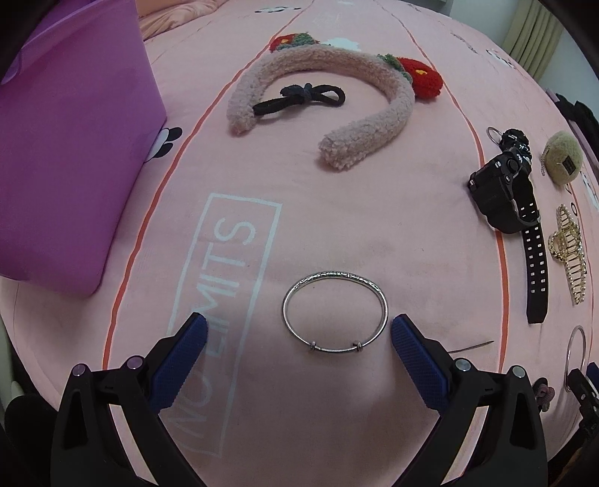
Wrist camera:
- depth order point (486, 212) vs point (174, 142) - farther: point (174, 142)
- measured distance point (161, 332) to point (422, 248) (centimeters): 15.8
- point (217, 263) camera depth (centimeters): 12.1
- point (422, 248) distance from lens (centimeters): 12.1
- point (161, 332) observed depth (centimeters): 10.7
